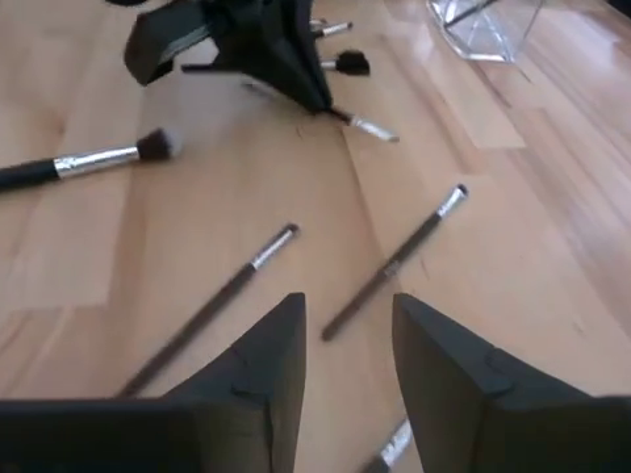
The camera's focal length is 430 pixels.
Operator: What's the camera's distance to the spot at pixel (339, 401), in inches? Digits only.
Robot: 7.0
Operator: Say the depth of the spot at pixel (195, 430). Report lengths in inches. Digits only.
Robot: 1.4
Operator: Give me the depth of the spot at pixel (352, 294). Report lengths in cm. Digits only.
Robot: 21.3
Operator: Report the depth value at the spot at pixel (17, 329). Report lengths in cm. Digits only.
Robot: 18.5
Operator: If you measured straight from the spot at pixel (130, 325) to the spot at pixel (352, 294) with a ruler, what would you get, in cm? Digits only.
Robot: 10.5
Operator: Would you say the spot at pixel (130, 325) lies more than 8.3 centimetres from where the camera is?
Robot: yes
